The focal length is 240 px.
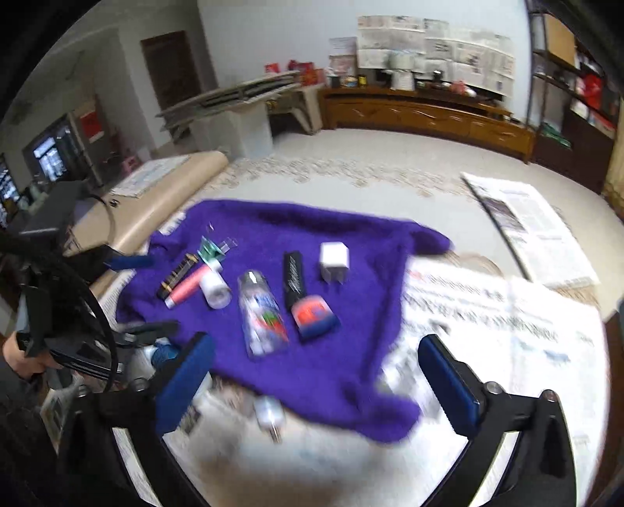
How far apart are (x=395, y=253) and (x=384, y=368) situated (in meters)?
0.116

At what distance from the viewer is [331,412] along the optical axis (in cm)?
14.1

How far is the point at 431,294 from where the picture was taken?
23.1cm

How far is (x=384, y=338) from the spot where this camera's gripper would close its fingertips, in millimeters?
73

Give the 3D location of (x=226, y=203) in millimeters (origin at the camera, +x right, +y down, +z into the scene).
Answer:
(-138, -96, 344)

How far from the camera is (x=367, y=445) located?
0.147 m

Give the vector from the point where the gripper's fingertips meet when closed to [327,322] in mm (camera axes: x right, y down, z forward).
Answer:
(8, 12, 75)

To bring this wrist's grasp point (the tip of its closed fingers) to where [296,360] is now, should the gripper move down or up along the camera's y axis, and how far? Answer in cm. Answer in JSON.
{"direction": "down", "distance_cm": 4.7}

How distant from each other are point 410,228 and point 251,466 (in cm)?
27.3

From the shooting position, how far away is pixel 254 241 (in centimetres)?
31.7

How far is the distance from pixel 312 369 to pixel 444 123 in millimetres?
1960

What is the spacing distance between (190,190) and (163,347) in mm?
387

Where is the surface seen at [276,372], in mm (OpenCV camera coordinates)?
(-33, 88, 185)

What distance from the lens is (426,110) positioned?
140.7 centimetres

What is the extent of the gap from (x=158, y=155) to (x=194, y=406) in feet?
12.071

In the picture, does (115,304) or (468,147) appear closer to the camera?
(115,304)

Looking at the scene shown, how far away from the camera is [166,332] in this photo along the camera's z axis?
16.1 cm

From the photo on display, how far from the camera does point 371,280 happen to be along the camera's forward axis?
247 millimetres

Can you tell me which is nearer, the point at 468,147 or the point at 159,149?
the point at 468,147

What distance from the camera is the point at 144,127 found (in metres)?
2.357

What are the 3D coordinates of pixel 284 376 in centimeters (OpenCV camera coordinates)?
(-2.6, 8.9, 17.9)

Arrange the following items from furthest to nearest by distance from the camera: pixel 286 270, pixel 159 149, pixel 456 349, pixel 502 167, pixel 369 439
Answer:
pixel 159 149 → pixel 502 167 → pixel 286 270 → pixel 456 349 → pixel 369 439

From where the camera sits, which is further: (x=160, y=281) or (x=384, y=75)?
(x=384, y=75)

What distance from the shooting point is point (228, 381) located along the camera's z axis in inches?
7.79

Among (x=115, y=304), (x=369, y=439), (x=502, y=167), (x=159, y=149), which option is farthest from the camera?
(x=159, y=149)

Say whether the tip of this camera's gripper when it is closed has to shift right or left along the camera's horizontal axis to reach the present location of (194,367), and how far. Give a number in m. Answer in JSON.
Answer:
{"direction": "left", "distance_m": 0.053}

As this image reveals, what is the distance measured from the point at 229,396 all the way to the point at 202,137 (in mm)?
1746
